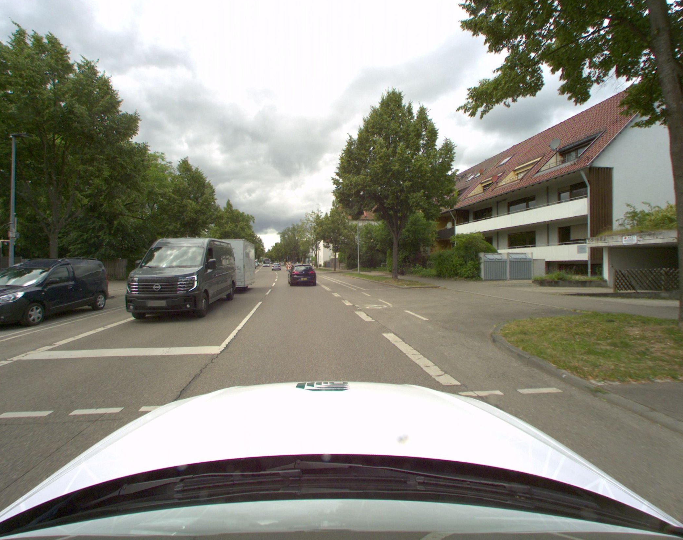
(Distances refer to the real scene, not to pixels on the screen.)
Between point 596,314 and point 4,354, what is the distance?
12.4m

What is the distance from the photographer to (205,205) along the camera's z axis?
30.1 metres

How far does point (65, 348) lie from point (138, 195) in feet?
37.6

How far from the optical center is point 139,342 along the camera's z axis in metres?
6.15

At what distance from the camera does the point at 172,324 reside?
26.3ft

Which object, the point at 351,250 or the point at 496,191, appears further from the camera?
the point at 351,250

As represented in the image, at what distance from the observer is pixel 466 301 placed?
1214cm

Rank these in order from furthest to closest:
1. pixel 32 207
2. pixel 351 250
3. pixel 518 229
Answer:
pixel 351 250 > pixel 518 229 > pixel 32 207

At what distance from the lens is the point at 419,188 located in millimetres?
19190

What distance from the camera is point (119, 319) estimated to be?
8892 millimetres

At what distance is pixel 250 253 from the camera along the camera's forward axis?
17858mm

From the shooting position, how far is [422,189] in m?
19.9

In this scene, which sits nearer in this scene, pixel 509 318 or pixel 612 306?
pixel 509 318

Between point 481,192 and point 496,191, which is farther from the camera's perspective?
point 481,192

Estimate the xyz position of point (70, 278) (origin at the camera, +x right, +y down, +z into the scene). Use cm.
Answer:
(-848, 26, 932)

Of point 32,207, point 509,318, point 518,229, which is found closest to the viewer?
point 509,318

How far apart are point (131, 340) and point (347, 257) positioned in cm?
4672

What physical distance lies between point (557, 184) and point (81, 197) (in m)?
30.1

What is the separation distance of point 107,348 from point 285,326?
3.62 metres

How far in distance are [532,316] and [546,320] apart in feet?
2.80

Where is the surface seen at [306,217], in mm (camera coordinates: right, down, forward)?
(-7259, -10395, 62883)

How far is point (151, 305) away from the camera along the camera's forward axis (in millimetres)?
8549

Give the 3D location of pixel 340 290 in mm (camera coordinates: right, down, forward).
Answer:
(-140, 1090, 16974)
